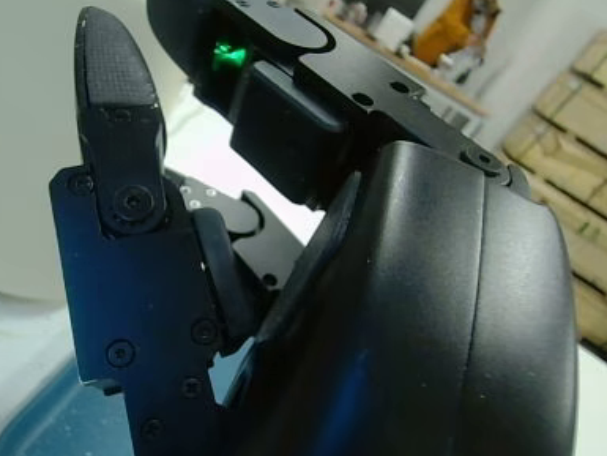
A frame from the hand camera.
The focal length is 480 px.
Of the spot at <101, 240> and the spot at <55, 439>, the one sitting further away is the spot at <55, 439>.
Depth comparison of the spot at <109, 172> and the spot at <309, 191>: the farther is the spot at <309, 191>.
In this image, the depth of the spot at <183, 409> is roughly 70 millimetres.
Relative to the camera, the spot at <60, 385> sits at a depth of 197 millimetres.
